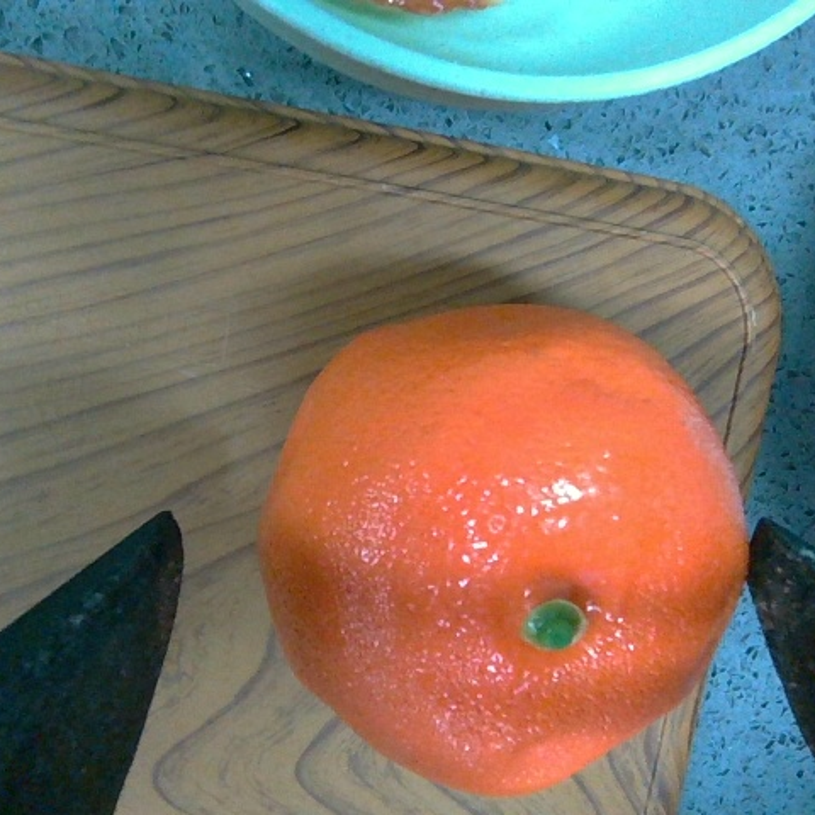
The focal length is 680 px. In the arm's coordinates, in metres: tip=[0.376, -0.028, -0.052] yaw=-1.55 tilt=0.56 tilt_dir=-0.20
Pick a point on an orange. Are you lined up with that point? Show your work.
Orange: pixel (503, 530)
Spot straight below the gripper: (462, 540)
Offset right in the picture ≈ 0.000 m
Offset up in the picture ≈ 0.004 m
Picture right, in the arm's axes = (cos(yaw), sin(yaw)) = (cos(-1.55), sin(-1.55)) = (0.021, -1.000)
Picture up, in the arm's axes = (-sin(yaw), cos(yaw)) = (1.000, 0.021)
Move = offset right · picture right + offset up · picture up = 0.000 · (0.021, -1.000) + 0.004 · (1.000, 0.021) = (0.004, 0.000) m
Goal = tip + move = (0.376, -0.028) + (0.004, 0.000) = (0.380, -0.028) m
Distance to move = √(0.004² + 0.000²) = 0.004 m
Lined up (within 0.02 m)? 0.004 < 0.02, so yes
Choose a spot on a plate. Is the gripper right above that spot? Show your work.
Plate: pixel (522, 51)
Spot straight below the gripper: (462, 540)
Offset right in the picture ≈ 0.012 m
Offset up in the picture ≈ 0.082 m
Picture right, in the arm's axes = (cos(yaw), sin(yaw)) = (cos(-1.55), sin(-1.55)) = (0.021, -1.000)
Picture up, in the arm's axes = (-sin(yaw), cos(yaw)) = (1.000, 0.021)
Move = offset right · picture right + offset up · picture up = 0.012 · (0.021, -1.000) + 0.082 · (1.000, 0.021) = (0.082, -0.010) m
Goal = tip + move = (0.376, -0.028) + (0.082, -0.010) = (0.458, -0.038) m
Distance to move = √(0.082² + (-0.010)²) = 0.083 m
Lined up (within 0.02 m)? 0.083 ≥ 0.02, so no
